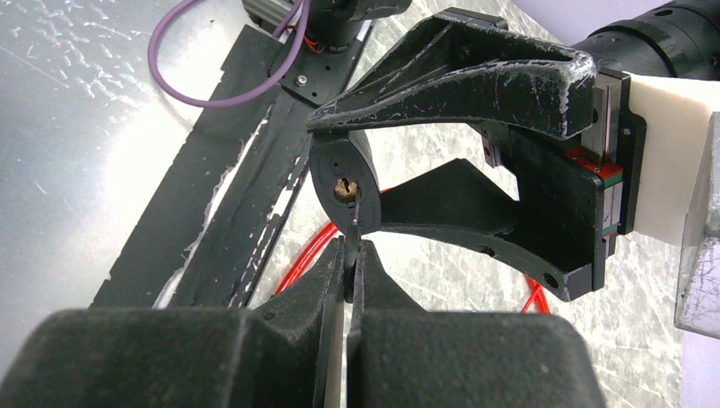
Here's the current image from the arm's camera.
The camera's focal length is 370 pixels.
The camera is separated from pixel (46, 28) by 332 millimetres.
When pixel (412, 138) and pixel (351, 189) are compared by camera distance, the farther is pixel (412, 138).
Of pixel (483, 46) and pixel (336, 180), the one farther from the camera is pixel (336, 180).
The nearer to the camera, of pixel (180, 263) and pixel (429, 102), is pixel (429, 102).
